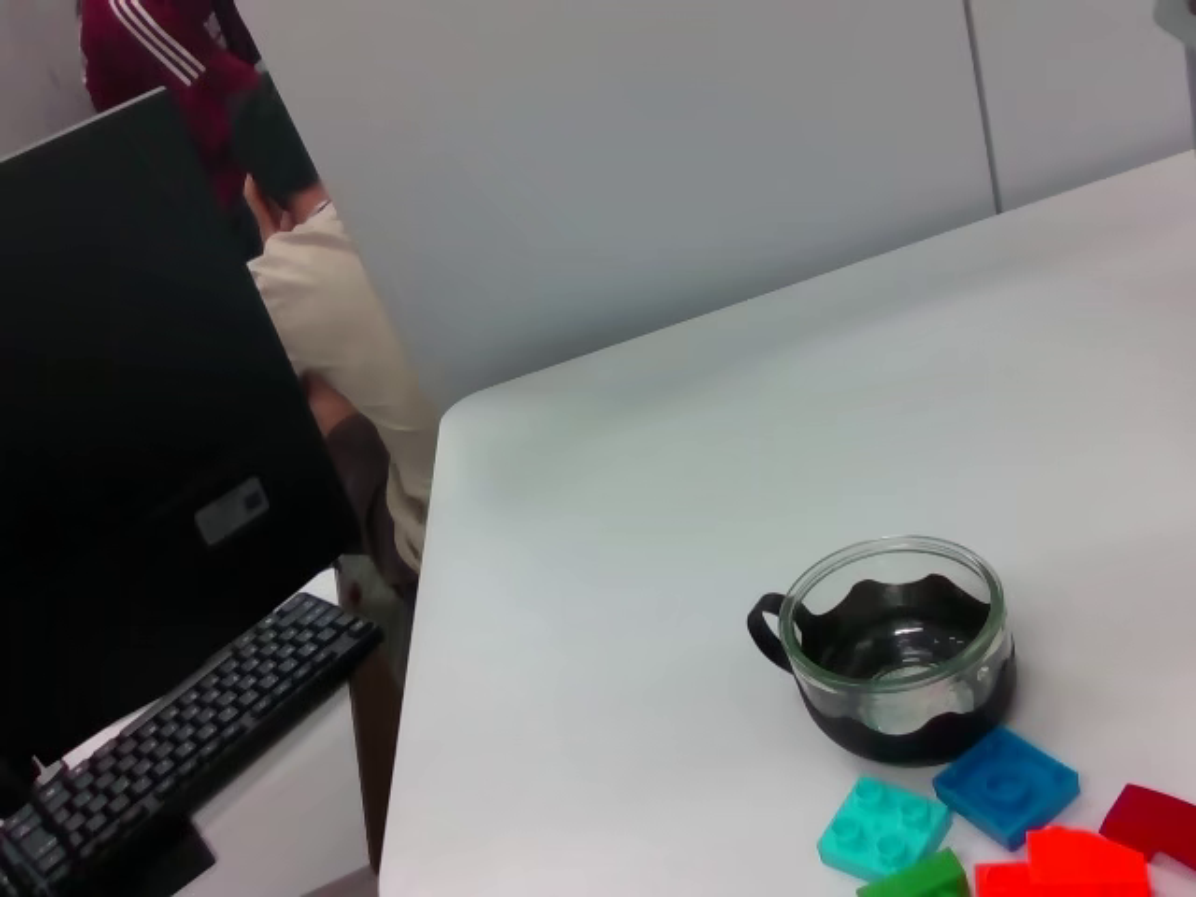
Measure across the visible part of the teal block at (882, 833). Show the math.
True size ~ 3.1 cm
Endpoints: (836, 816), (930, 851)
Apparent size = sqrt((930 - 836)**2 + (851 - 816)**2) = 100 px
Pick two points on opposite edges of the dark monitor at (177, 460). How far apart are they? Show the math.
True size ~ 38.1 cm
Endpoints: (177, 111), (177, 683)
Apparent size = 683 - 111 = 572 px
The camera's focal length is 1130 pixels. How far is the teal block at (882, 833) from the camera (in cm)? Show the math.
Distance = focal length * true size / apparent size = 1130 * 3.1 / 100 = 35.0 cm
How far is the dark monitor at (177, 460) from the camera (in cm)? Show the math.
Distance = focal length * true size / apparent size = 1130 * 38.1 / 572 = 75.3 cm
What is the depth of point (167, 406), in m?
0.709
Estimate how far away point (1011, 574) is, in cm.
44.2
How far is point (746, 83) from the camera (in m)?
0.663
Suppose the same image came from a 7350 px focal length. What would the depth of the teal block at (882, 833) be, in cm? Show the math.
Distance = focal length * true size / apparent size = 7350 * 3.1 / 100 = 227.8 cm
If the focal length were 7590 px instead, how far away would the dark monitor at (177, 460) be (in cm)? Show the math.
Distance = focal length * true size / apparent size = 7590 * 38.1 / 572 = 505.6 cm
